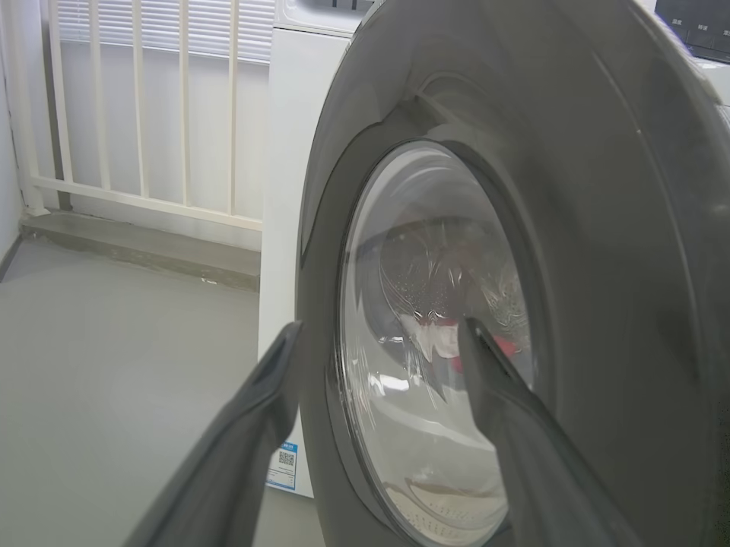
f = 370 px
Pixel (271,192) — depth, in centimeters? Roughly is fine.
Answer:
Pixel (271,192) sits about 48cm away.
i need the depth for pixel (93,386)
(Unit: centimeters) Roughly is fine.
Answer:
It's roughly 90cm from the lens.
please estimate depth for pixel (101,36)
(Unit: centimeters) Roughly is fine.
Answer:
Its depth is about 139cm.
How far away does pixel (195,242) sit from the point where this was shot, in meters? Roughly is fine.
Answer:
About 1.72m.
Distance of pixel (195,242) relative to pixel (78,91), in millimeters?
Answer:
Around 700mm.
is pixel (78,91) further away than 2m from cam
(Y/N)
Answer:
N
